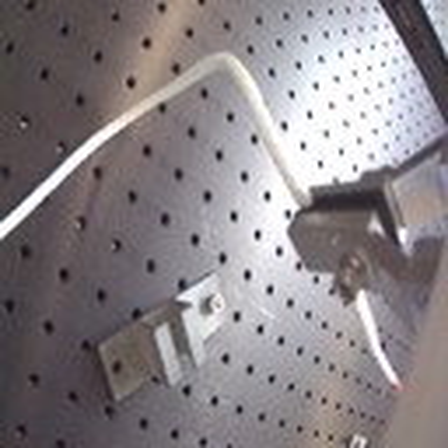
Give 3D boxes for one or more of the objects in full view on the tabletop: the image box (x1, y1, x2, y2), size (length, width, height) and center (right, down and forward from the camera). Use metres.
1. metal bracket: [98, 273, 224, 399], [0.089, 0.034, 0.029], [-0.031, 0.055, 0.225] m

